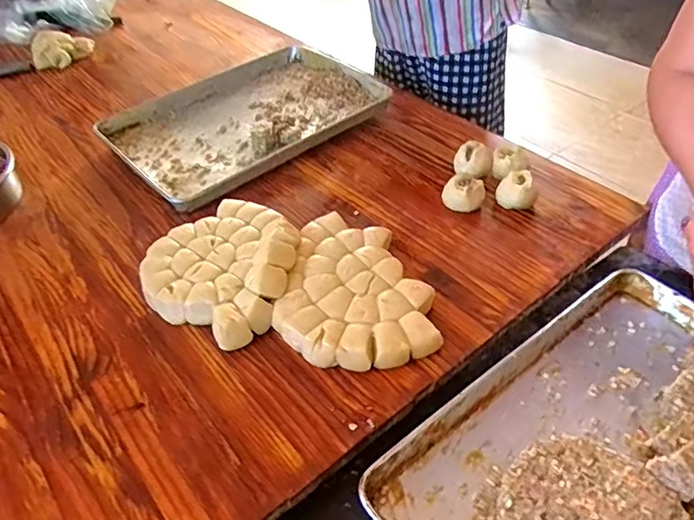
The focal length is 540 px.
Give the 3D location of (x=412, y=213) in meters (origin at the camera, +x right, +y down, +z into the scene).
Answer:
(0.127, -0.090, 1.041)

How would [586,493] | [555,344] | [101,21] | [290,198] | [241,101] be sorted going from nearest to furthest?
[586,493] < [555,344] < [290,198] < [241,101] < [101,21]

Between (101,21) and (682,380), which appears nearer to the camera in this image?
(682,380)

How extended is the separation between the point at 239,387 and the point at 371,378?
18.9cm

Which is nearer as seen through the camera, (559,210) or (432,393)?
(432,393)

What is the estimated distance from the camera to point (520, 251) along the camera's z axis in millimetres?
938

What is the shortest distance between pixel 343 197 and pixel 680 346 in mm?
652

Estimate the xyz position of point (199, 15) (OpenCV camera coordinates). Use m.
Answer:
(-0.514, -0.851, 1.866)

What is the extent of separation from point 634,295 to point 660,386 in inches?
6.71

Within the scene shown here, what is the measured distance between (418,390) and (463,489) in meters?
0.138

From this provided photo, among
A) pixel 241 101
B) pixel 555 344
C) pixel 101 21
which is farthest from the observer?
pixel 101 21

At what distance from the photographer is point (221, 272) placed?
0.880 m

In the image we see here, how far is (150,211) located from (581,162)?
75.86 inches

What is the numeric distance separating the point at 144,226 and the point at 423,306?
22.88 inches

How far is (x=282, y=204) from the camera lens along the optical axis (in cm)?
110.8

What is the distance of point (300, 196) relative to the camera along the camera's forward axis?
112.1 centimetres

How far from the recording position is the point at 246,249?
909 mm

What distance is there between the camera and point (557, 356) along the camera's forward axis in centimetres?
82.1

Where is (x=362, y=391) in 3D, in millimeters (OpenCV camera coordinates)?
(22, 189, 768)

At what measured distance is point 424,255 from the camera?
927 millimetres

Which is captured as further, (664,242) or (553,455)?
(664,242)

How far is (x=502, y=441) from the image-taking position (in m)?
0.731

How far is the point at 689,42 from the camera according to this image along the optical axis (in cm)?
75.8
